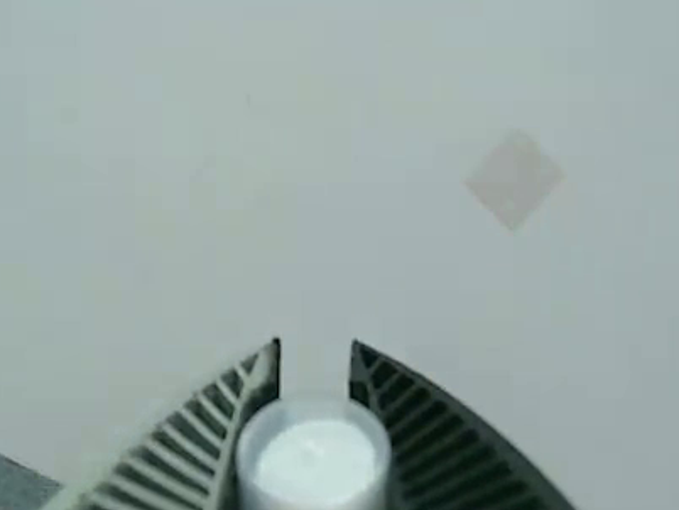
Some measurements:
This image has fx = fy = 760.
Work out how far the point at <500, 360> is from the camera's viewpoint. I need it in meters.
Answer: About 0.59 m from the camera.
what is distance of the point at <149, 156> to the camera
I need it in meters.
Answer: Close to 0.51 m.
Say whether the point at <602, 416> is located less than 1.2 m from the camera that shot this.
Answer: Yes
